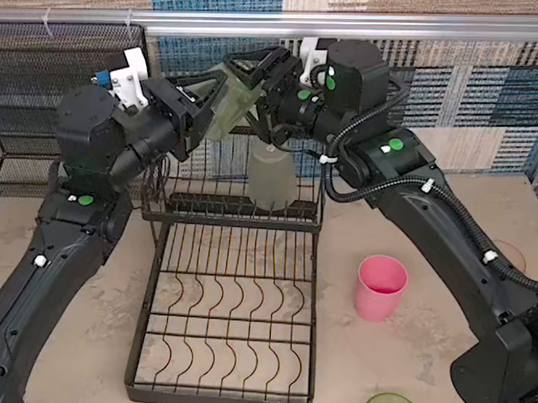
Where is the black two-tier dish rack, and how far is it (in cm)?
(227, 308), 101.5 cm
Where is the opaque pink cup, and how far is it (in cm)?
(379, 291), 93.4 cm
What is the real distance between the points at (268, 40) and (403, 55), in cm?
24.7
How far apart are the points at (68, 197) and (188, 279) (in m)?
0.465
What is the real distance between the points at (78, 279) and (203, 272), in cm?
48.4
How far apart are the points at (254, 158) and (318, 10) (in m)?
0.309
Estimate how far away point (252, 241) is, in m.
1.104
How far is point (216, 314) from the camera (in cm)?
101.9
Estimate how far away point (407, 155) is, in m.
0.631
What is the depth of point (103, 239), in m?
0.615
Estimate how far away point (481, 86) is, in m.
1.116
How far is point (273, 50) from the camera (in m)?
0.717
